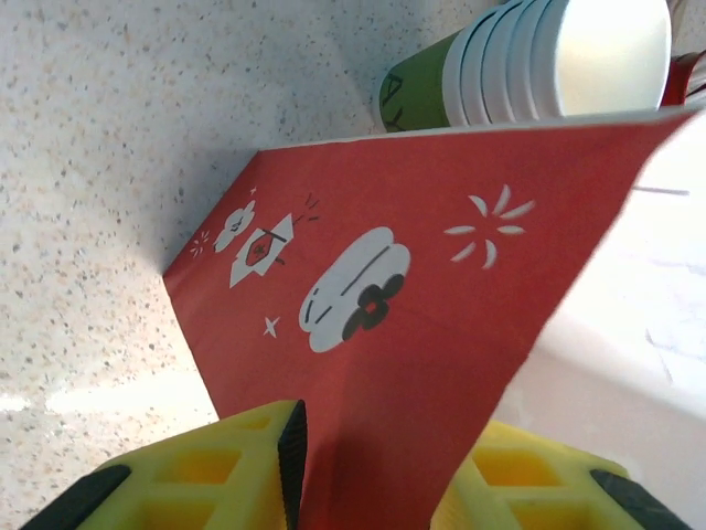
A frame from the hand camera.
foreground pick, the spot at pixel (501, 188) vs the spot at pixel (25, 147): spot at pixel (501, 188)
the spot at pixel (663, 70) distance to camera (millimeters): 220
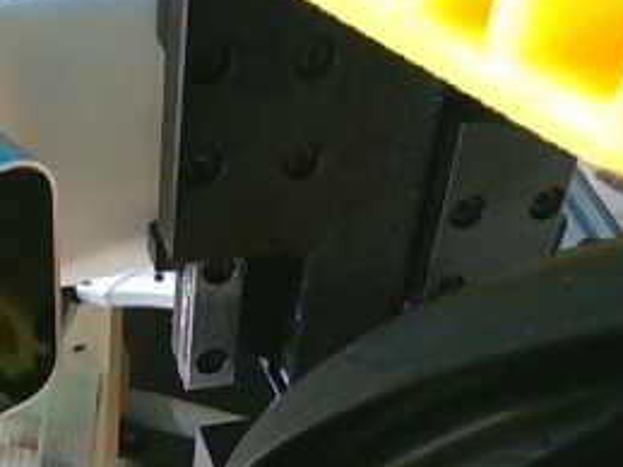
foreground pick, the spot at pixel (39, 208) vs the spot at pixel (431, 446): spot at pixel (431, 446)
the spot at pixel (119, 107) distance to camera (millimeters): 142
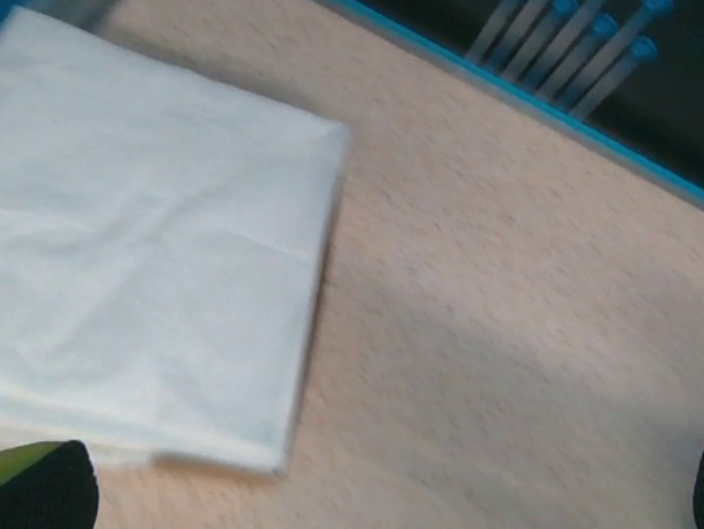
foreground pick, the spot at pixel (300, 325) vs the spot at pixel (662, 307): spot at pixel (300, 325)
the spot at pixel (214, 388) distance to camera (millimeters): 320
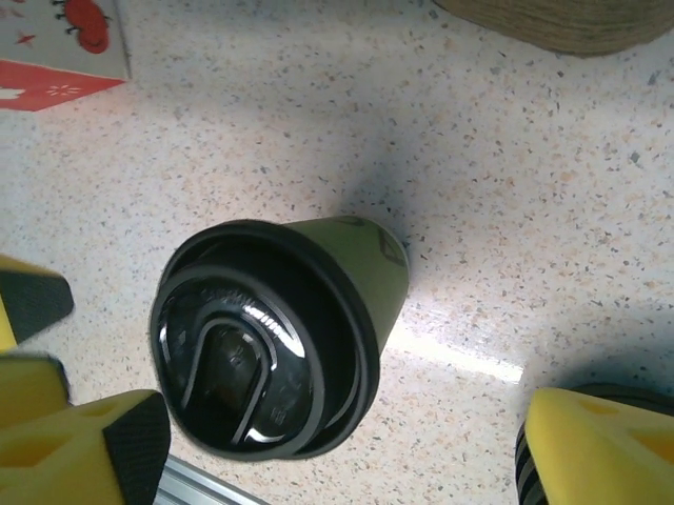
foreground pick, the spot at pixel (312, 271) vs the spot at pixel (441, 371): spot at pixel (312, 271)
the spot at pixel (234, 21) distance to camera (millimeters): 236
